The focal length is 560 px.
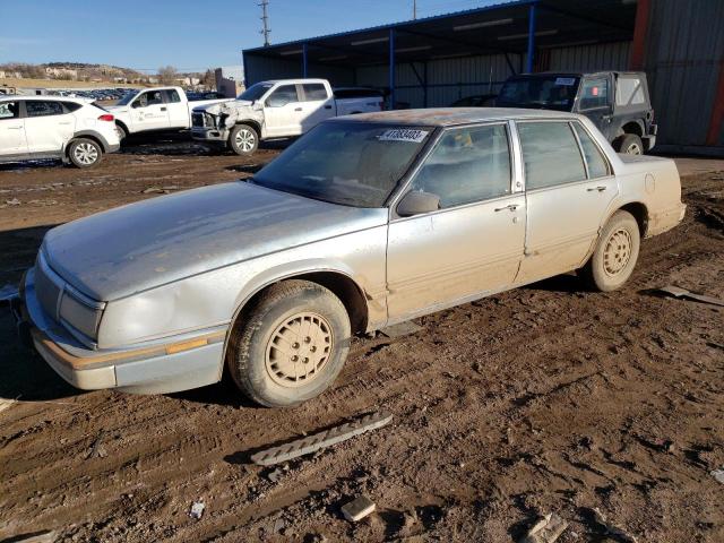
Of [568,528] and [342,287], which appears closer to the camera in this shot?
[568,528]

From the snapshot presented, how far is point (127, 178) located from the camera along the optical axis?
459 inches

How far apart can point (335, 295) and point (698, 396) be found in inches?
88.5

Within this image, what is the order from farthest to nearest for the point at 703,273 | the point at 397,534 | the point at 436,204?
the point at 703,273
the point at 436,204
the point at 397,534

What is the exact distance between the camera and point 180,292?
271cm

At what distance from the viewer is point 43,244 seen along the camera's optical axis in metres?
3.43

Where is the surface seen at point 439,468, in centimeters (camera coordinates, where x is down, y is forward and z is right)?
(95, 268, 37)

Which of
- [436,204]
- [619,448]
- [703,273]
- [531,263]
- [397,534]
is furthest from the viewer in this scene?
[703,273]

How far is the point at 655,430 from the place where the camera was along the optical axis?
2988 mm

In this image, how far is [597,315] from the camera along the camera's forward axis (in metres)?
4.53

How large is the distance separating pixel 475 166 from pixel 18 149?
1214 centimetres

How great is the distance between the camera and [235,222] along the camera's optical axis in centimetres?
322

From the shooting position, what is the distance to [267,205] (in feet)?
11.5

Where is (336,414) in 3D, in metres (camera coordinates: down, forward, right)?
(0.81, 3.14, -0.14)

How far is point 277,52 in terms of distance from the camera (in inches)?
1188

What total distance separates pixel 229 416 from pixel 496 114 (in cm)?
282

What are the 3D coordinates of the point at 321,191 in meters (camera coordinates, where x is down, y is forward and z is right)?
(-0.53, 3.67, -0.26)

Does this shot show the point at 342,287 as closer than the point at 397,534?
No

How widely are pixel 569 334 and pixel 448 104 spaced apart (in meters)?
26.9

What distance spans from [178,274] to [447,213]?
174 cm

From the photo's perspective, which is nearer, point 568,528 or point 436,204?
point 568,528

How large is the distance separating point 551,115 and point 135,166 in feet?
38.1

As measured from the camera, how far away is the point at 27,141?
12359 millimetres
